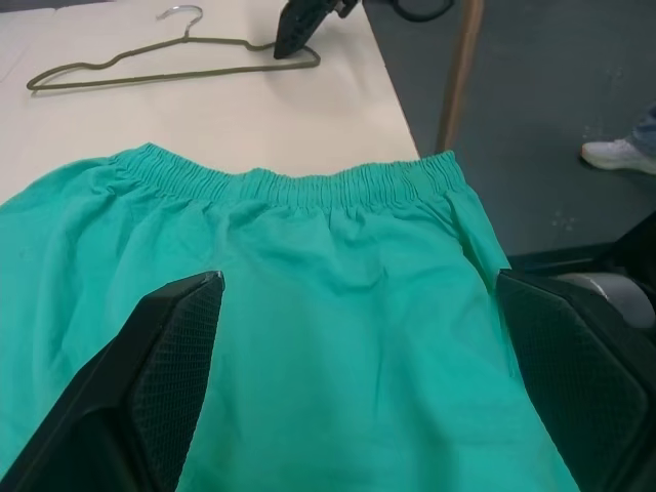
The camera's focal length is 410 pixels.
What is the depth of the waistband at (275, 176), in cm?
26.1
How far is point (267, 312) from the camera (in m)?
0.20
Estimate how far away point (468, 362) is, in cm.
17.9
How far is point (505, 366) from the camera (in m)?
0.18
